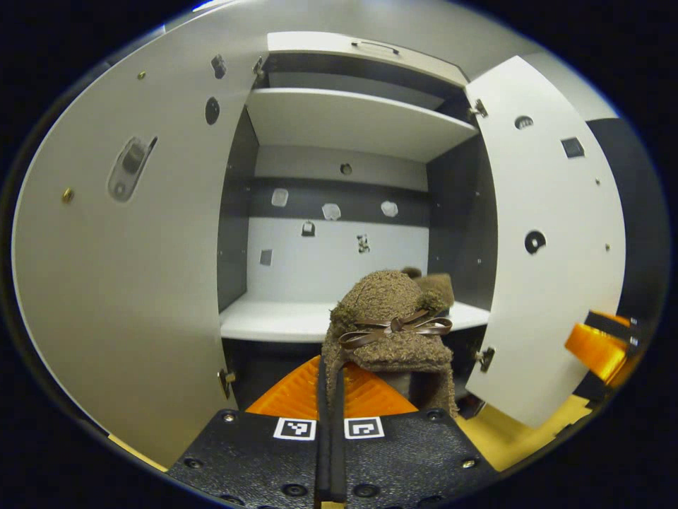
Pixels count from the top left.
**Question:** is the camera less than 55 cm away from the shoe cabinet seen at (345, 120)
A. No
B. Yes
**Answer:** B

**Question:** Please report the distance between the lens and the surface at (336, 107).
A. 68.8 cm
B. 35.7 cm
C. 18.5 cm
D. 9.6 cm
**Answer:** B

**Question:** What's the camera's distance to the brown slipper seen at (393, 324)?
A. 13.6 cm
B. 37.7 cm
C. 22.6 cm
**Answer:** A

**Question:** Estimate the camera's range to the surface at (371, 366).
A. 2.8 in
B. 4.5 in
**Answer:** B

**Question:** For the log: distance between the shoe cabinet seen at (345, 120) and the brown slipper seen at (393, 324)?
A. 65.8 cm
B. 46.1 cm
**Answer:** B

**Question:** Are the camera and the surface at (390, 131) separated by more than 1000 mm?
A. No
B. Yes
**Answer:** A

